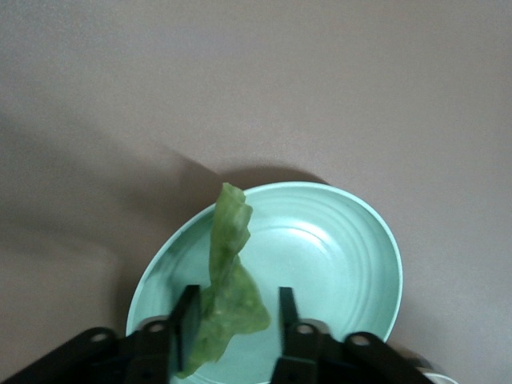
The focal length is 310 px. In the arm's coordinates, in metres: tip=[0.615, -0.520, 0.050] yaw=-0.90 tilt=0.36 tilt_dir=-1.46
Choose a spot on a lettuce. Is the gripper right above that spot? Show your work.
Lettuce: at (230, 292)
Spot straight below the gripper: (237, 309)
Gap right in the image: about -0.003 m
Gap up in the image: about 0.012 m
Image right, in the arm's axes = (cos(yaw), sin(yaw)) = (cos(-0.90), sin(-0.90)) = (0.622, -0.783)
Image up, in the arm's axes = (-sin(yaw), cos(yaw)) = (0.783, 0.622)
Move = gap right * image right + gap up * image up = -0.003 * (0.622, -0.783) + 0.012 * (0.783, 0.622) = (0.008, 0.010) m
New position = tip + move = (0.615, -0.520) + (0.008, 0.010) = (0.623, -0.510) m
Length of the move = sqrt(0.008^2 + 0.010^2) = 0.013 m
Lined up (within 0.02 m)? 0.013 < 0.02, so yes
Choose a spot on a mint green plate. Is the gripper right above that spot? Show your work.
Mint green plate: at (339, 256)
Spot straight below the gripper: (237, 309)
Gap right in the image: about 0.085 m
Gap up in the image: about 0.000 m
Image right, in the arm's axes = (cos(yaw), sin(yaw)) = (cos(-0.90), sin(-0.90)) = (0.622, -0.783)
Image up, in the arm's axes = (-sin(yaw), cos(yaw)) = (0.783, 0.622)
Move = gap right * image right + gap up * image up = 0.085 * (0.622, -0.783) + 0.000 * (0.783, 0.622) = (0.053, -0.067) m
New position = tip + move = (0.615, -0.520) + (0.053, -0.067) = (0.668, -0.587) m
Length of the move = sqrt(0.053^2 + (-0.067)^2) = 0.085 m
Lined up (within 0.02 m)? 0.085 >= 0.02, so no
